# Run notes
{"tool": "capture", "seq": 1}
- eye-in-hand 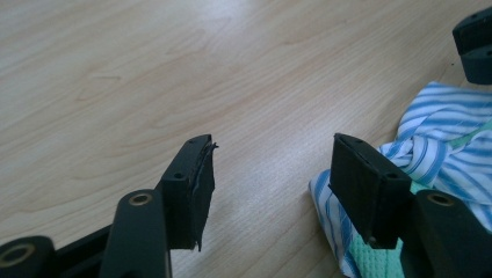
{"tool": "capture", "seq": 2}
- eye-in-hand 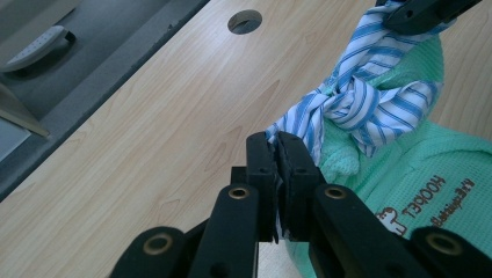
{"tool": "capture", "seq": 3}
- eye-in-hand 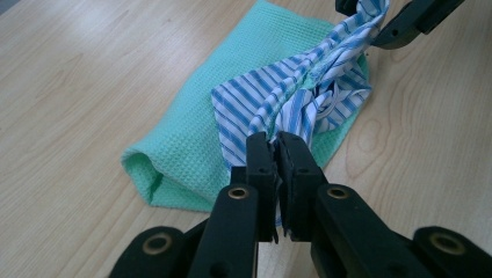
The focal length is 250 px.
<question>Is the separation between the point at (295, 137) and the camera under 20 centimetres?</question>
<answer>yep</answer>
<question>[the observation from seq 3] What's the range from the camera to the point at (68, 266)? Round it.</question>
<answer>15 centimetres</answer>
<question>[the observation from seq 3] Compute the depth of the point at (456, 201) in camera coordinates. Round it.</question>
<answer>13 centimetres</answer>
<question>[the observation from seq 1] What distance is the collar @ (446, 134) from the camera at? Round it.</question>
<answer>14 centimetres</answer>
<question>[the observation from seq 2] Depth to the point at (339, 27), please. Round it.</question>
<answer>31 centimetres</answer>
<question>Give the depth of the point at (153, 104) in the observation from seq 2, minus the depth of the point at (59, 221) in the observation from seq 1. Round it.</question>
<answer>18 centimetres</answer>
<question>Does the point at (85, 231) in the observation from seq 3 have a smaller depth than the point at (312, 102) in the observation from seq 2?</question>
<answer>nope</answer>
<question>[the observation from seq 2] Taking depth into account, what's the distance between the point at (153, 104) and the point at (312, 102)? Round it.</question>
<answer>26 centimetres</answer>
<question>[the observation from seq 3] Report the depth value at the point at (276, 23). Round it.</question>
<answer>20 centimetres</answer>
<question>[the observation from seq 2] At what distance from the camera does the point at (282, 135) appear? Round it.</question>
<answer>9 centimetres</answer>
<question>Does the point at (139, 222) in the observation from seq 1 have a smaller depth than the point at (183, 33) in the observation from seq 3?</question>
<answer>yep</answer>
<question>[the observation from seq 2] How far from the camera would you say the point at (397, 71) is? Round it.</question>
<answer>12 centimetres</answer>
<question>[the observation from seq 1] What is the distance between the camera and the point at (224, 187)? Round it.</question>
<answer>15 centimetres</answer>
